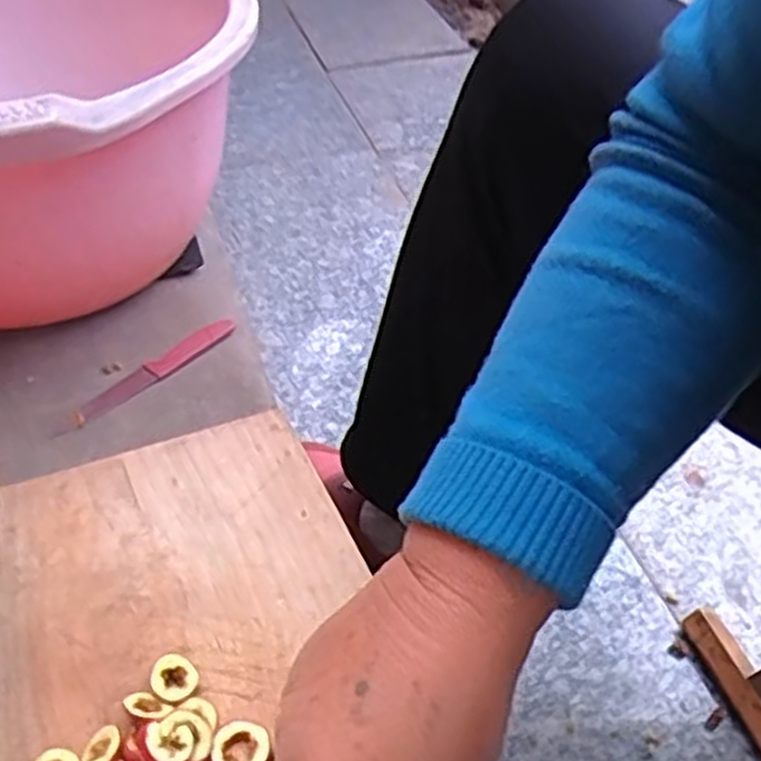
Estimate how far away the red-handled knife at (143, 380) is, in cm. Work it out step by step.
Edges: (70, 423), (236, 323)
Actual span across the view ≈ 14.6 cm
Apparent span = sqrt((236 - 70)^2 + (423 - 323)^2) = 194 px
Focal length ≈ 850 px
Depth = focal length * actual span / apparent span = 850 * 14.6 / 194 = 64.0 cm
